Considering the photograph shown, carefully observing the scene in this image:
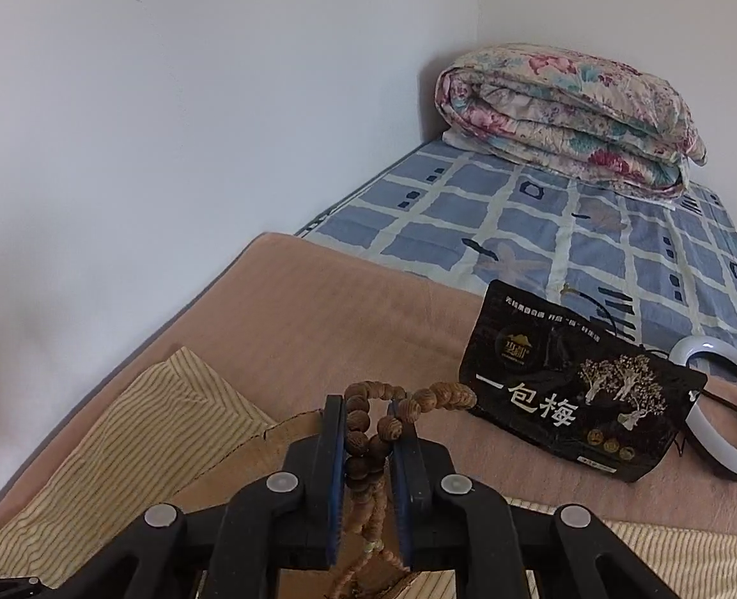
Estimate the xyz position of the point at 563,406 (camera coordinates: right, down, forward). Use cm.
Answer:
(19.1, 10.4, 34.1)

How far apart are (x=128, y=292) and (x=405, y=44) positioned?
0.83 metres

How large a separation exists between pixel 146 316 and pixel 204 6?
1.420 feet

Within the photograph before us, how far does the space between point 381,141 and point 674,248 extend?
73.8cm

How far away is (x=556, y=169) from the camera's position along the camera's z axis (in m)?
0.93

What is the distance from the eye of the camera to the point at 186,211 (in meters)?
0.50

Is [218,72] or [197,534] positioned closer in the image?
[197,534]

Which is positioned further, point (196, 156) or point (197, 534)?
point (196, 156)

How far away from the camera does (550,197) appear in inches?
32.37

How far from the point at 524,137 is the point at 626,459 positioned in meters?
0.85

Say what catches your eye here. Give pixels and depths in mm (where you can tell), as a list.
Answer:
- long brown wooden bead necklace (365, 448)
- folded floral quilt (568, 123): 839 mm

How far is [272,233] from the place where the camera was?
644 mm

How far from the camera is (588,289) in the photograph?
0.58m

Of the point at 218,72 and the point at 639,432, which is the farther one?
the point at 218,72

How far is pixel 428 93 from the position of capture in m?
1.01

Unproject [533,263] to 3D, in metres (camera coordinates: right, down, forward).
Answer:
(0.279, -0.061, 0.625)

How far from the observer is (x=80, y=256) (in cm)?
37.3

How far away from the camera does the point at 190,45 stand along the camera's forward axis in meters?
0.39
